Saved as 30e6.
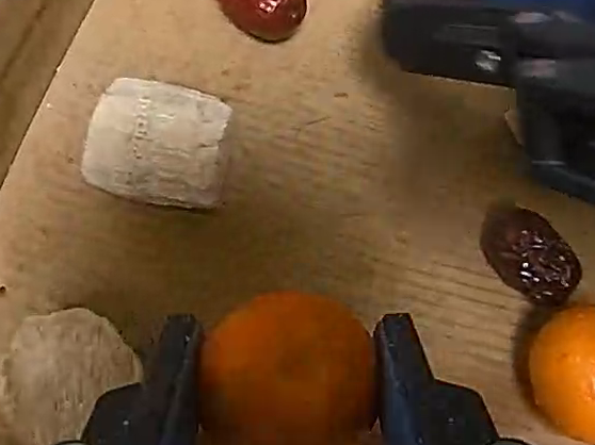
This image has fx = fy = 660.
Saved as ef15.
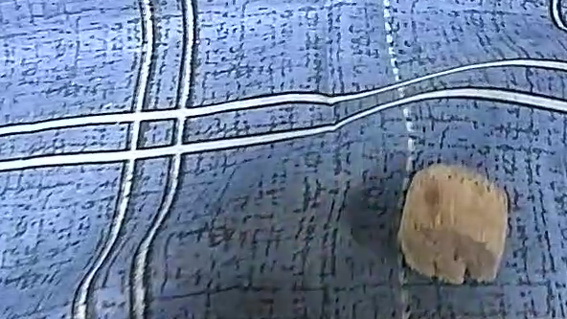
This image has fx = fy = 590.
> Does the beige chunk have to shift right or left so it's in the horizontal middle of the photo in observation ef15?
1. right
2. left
2
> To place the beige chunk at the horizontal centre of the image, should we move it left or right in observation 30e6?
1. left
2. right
2
